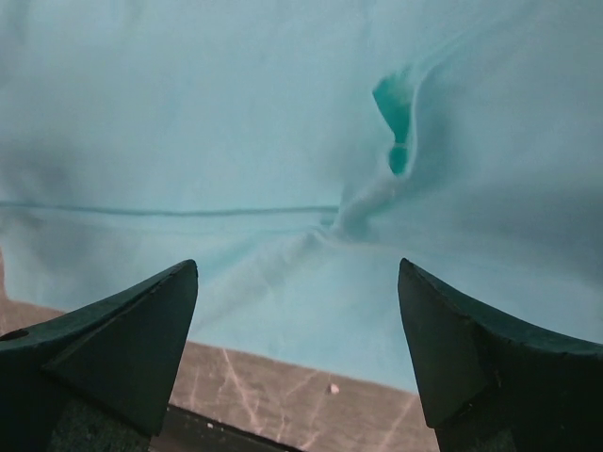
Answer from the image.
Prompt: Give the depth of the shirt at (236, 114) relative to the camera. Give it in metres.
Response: Around 0.214 metres

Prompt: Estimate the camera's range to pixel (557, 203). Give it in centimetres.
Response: Around 16.2 centimetres

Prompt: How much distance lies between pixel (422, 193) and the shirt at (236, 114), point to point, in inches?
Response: Around 4.5 inches

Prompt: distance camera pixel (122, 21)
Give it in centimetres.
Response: Around 22.5 centimetres

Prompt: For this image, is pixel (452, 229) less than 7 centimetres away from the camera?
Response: No

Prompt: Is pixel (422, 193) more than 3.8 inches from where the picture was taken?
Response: Yes

